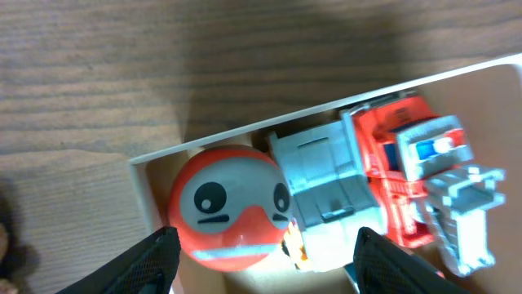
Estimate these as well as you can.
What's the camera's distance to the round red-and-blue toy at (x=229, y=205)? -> Roughly 12.2 centimeters from the viewpoint.
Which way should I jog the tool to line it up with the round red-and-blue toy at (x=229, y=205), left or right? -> Left, no doubt.
